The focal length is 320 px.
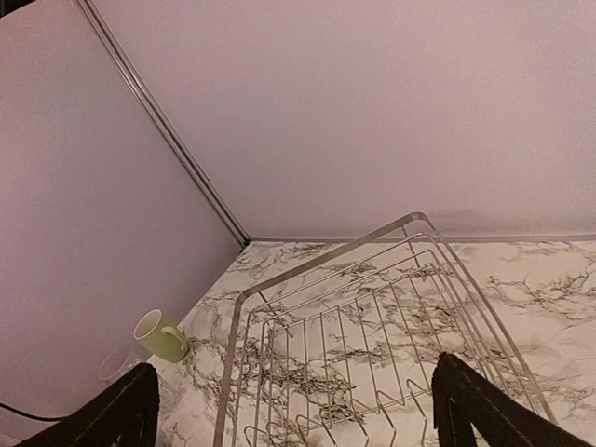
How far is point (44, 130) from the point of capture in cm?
58.4

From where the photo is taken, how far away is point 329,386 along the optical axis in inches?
15.72

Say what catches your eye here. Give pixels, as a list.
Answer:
- faint clear glass (116, 365)

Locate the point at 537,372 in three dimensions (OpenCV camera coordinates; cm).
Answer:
(27.3, 16.6, 25.3)

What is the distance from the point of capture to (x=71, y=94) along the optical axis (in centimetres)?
62.7

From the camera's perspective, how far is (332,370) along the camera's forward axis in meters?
0.42

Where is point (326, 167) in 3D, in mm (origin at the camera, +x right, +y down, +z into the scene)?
(67, -101, 592)

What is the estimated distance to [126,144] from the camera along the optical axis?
736 millimetres

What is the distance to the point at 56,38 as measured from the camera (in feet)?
1.91

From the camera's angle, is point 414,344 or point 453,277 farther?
point 453,277

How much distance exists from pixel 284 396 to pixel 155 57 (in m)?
0.75

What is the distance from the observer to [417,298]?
443 mm

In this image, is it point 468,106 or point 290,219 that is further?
point 290,219

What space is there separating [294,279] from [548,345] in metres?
0.48

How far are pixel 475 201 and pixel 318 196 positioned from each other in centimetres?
31.9

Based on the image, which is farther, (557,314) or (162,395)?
(162,395)

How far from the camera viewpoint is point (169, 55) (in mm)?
622

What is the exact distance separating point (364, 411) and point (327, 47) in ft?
1.63
